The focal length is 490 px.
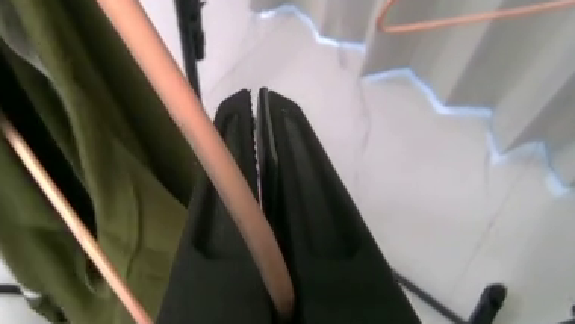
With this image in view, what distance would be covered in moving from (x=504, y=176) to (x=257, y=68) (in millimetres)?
729

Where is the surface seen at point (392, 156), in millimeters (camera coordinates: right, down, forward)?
(276, -18, 1363)

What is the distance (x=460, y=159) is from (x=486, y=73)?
0.234 m

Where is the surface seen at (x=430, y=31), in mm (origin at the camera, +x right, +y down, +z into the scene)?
(371, -347, 1319)

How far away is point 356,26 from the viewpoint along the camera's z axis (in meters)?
1.470

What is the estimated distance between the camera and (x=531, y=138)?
4.347 ft

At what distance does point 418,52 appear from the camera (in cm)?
141.0

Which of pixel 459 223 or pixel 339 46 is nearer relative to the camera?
pixel 459 223

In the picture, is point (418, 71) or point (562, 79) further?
point (418, 71)

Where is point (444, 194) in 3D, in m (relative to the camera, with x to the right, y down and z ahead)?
(0.393, 0.079, 1.323)

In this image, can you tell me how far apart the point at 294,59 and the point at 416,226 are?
0.595 metres

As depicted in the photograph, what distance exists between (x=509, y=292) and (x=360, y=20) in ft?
2.632

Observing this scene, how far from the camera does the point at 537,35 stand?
1.160 m

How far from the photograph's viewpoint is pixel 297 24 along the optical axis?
61.44 inches

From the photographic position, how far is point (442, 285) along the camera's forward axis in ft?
3.985

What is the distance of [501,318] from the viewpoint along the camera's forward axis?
1194 mm

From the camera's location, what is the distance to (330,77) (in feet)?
4.814

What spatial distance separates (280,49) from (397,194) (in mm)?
560

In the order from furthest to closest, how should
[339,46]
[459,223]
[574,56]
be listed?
[339,46]
[459,223]
[574,56]

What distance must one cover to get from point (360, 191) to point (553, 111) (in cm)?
48.0

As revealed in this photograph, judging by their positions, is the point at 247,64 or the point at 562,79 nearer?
the point at 562,79

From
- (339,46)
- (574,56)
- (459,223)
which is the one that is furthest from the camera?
(339,46)

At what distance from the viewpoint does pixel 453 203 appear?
51.65 inches
